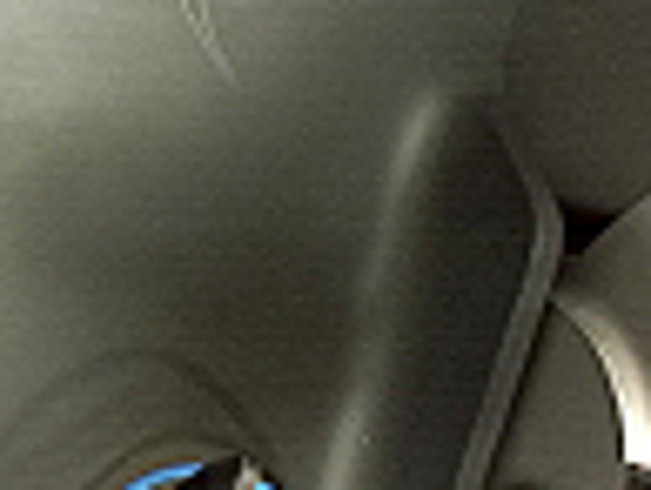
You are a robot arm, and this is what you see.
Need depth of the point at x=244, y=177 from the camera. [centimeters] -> 19.5cm
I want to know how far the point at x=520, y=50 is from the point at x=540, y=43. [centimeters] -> 1.1cm
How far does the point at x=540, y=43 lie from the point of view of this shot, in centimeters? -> 26.6cm
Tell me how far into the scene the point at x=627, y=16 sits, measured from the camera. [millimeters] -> 280mm
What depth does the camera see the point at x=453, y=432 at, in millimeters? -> 197mm
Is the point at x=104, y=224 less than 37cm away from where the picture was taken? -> Yes
